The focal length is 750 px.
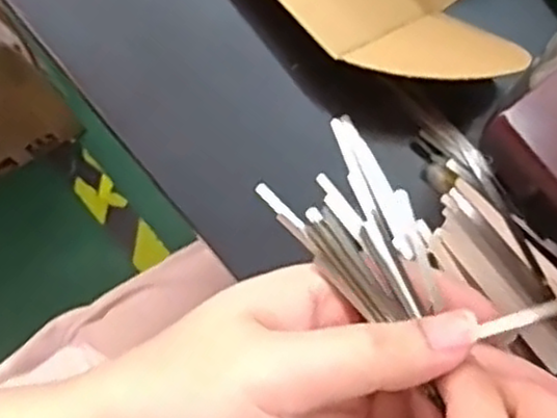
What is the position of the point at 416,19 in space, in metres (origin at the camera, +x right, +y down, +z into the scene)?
(0.064, -0.088, 0.344)

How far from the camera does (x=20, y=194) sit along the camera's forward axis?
1114mm

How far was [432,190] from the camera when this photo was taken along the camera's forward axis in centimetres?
32.8

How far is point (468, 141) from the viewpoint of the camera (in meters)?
0.329

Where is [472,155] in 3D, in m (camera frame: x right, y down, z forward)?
(0.085, -0.024, 0.326)

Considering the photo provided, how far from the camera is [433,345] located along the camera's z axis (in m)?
0.238

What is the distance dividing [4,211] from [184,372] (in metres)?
0.960

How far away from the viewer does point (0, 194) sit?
1.112 m

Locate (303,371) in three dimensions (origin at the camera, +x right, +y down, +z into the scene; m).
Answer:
(0.008, 0.047, 0.221)

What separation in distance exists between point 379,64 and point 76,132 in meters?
0.858

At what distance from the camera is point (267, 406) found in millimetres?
219

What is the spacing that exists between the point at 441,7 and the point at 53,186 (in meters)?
0.870

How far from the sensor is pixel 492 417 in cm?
22.1

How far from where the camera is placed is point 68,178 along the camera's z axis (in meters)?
1.117

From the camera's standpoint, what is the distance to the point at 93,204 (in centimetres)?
112.0
